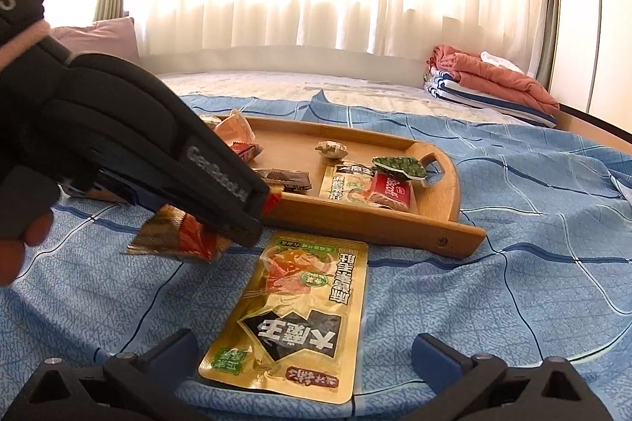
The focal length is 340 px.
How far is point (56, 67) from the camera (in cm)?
5.1
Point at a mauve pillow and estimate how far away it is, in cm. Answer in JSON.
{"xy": [109, 37], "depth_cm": 117.0}
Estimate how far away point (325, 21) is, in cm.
132.1
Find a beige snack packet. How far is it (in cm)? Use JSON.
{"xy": [289, 337], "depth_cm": 15.2}
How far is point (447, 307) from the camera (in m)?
0.176
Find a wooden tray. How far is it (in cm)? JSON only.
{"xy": [289, 144], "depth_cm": 39.4}
